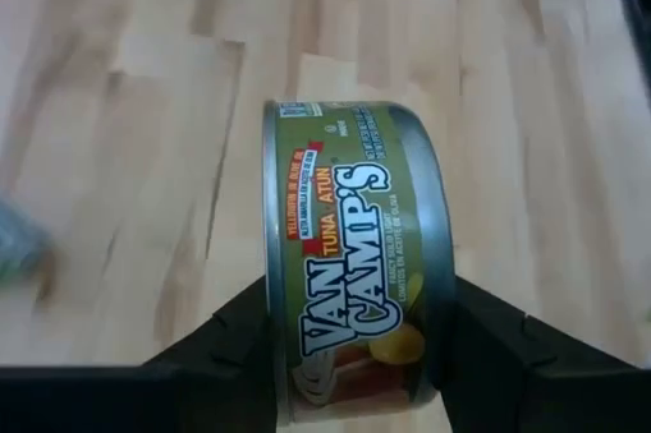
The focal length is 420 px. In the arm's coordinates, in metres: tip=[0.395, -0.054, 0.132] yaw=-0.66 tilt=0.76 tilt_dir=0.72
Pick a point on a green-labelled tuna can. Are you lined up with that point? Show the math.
Green-labelled tuna can: pixel (354, 249)
Where the gripper would land if lowered vertically: (359, 279)
Offset right in the picture: about -0.009 m
Offset up in the picture: about -0.002 m
Picture right, in the arm's axes = (cos(yaw), sin(yaw)) = (cos(-0.66), sin(-0.66)) = (0.790, -0.613)
Picture up, in the arm's axes = (-sin(yaw), cos(yaw)) = (0.613, 0.790)
Move = offset right * picture right + offset up * picture up = -0.009 * (0.790, -0.613) + (-0.002) * (0.613, 0.790) = (-0.008, 0.004) m
Goal = tip + move = (0.395, -0.054) + (-0.008, 0.004) = (0.387, -0.050) m
Distance to move = sqrt((-0.008)^2 + 0.004^2) = 0.009 m
Lined up (within 0.02 m)? 0.009 < 0.02, so yes
